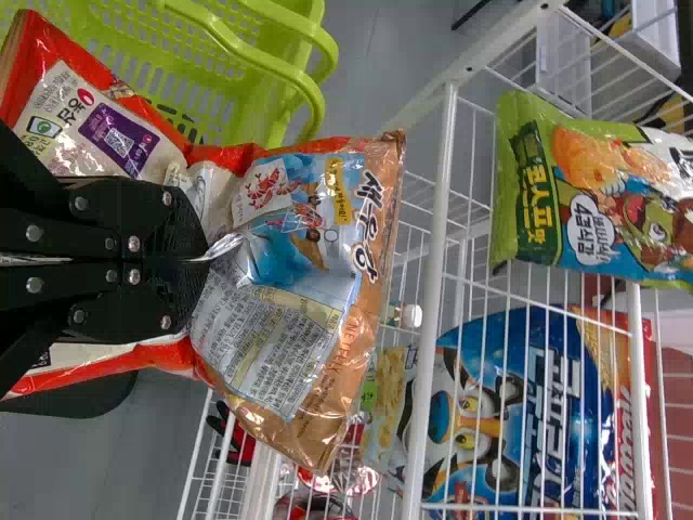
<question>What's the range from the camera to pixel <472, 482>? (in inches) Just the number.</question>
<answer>16.9</answer>
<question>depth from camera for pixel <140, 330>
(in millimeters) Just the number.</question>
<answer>130</answer>
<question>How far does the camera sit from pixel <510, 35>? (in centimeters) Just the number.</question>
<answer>31.8</answer>
